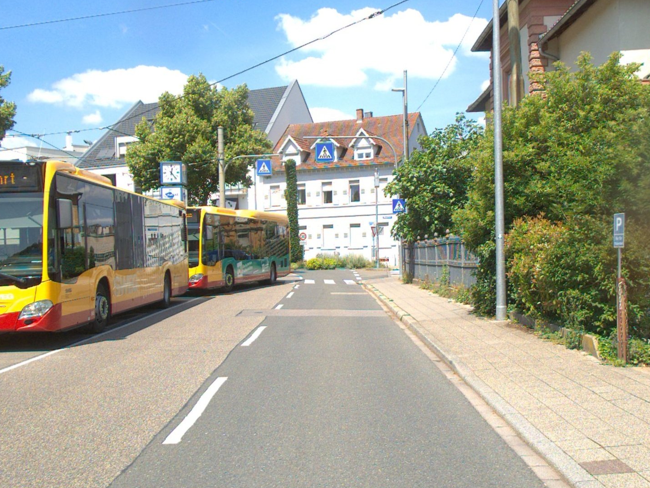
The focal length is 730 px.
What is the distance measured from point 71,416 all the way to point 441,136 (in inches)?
931

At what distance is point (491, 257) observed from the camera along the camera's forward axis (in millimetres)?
14072

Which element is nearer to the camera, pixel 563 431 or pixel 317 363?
pixel 563 431

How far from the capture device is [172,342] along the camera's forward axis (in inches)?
490

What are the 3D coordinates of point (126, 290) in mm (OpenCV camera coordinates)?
(-4256, 950, 15840)

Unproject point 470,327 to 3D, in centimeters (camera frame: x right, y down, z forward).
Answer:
(260, 141, 1306)

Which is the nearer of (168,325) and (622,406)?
(622,406)

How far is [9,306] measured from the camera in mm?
11534

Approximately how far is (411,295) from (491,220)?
26.8 feet

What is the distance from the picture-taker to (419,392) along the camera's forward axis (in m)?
7.86

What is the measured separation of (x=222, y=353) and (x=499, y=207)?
19.0 ft

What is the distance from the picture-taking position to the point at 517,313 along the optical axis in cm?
1305

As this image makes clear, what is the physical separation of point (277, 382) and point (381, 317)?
8.63 m

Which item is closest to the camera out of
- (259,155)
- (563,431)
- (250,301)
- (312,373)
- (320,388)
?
(563,431)

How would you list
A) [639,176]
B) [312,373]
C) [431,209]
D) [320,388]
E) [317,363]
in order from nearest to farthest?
[320,388] < [312,373] < [317,363] < [639,176] < [431,209]

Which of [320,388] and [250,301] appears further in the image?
[250,301]

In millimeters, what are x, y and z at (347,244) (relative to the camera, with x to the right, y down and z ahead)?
(1977, 71, 63836)

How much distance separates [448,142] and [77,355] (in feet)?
58.8

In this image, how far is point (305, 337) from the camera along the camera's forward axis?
13072 millimetres

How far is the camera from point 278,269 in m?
34.0

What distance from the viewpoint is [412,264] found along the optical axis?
2848 centimetres

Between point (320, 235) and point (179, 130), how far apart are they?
25031 mm

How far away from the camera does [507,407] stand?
277 inches
